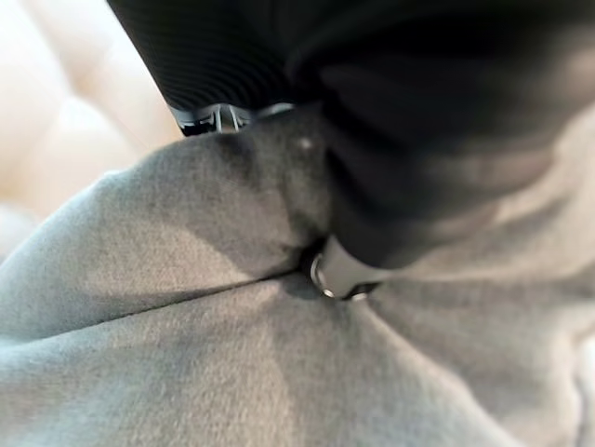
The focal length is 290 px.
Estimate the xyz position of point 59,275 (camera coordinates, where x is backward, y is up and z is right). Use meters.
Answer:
(-0.079, -0.009, -0.067)

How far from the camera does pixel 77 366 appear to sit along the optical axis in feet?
0.27

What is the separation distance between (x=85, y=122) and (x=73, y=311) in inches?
17.59

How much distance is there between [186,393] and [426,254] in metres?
0.08

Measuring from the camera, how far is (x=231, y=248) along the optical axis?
0.08 metres

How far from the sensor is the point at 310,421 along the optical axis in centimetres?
7.7

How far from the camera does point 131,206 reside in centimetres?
7.4

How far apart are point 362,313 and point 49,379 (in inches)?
3.57

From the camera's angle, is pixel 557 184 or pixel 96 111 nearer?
pixel 557 184

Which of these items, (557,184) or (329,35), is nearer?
(329,35)

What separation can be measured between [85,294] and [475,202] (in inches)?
4.00

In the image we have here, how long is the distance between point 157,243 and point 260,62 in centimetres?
5.1

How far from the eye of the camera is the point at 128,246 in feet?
0.25

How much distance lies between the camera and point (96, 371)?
0.265ft

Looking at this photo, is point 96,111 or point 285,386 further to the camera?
point 96,111

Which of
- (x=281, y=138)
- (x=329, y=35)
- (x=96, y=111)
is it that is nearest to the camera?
(x=329, y=35)

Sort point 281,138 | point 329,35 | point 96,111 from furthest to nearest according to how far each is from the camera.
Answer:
point 96,111
point 281,138
point 329,35

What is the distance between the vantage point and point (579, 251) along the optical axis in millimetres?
80

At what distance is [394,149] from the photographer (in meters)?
0.06

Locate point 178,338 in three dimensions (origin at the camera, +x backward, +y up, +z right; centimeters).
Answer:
(-8.3, -2.8, -3.5)

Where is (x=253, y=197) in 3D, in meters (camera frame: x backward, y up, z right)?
(-0.076, 0.011, -0.013)

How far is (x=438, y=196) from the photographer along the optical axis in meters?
0.06
